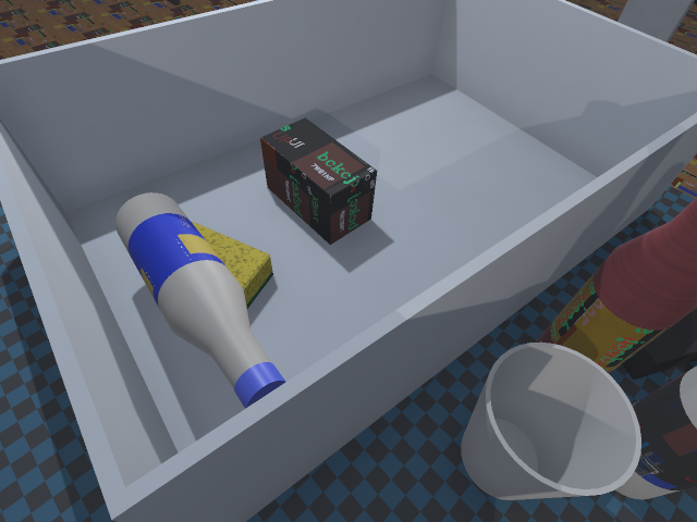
Prompt: Is the cup @ 550,427 nearer to the point the photo was taken from than the box @ 319,178?
Response: yep

Prompt: What is the depth value of the bottle @ 195,291? Don't use digits.
Response: thirty centimetres

Prompt: What's the camera depth reading for point 330,90? Don't use digits.
Response: sixty centimetres

Prompt: Find the depth of point 595,101. Don't use digits.
Response: fifty-two centimetres

Prompt: Calculate the distance from the bottle @ 195,291 to the box @ 319,178. Don't use digits.
Response: eighteen centimetres

Prompt: point 435,367 vs point 333,181, which is further away
Response: point 333,181

